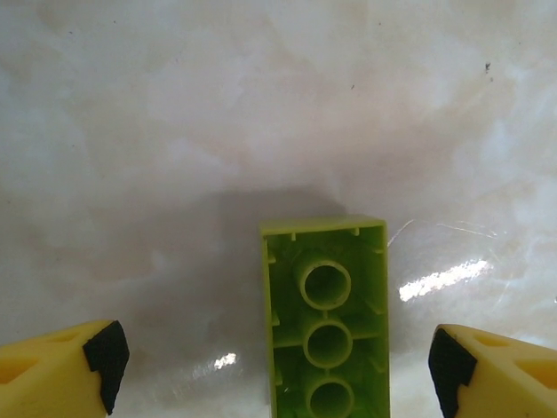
Question: Find the distance between pixel [269, 17] and the desk located at [173, 130]. Use a full sentence.
Answer: Pixel [269, 17] and the desk located at [173, 130] sit about 4.4 centimeters from each other.

Question: Estimate the true distance between pixel [495, 109] and pixel [438, 297]. Use a full sentence.
Answer: Measured in 3D, the distance from pixel [495, 109] to pixel [438, 297] is 6.4 centimeters.

Question: How far off is the desk located at [173, 130] from whoever took this picture? Use a full sentence.
Answer: The picture puts the desk located at [173, 130] at a depth of 10.3 centimeters.

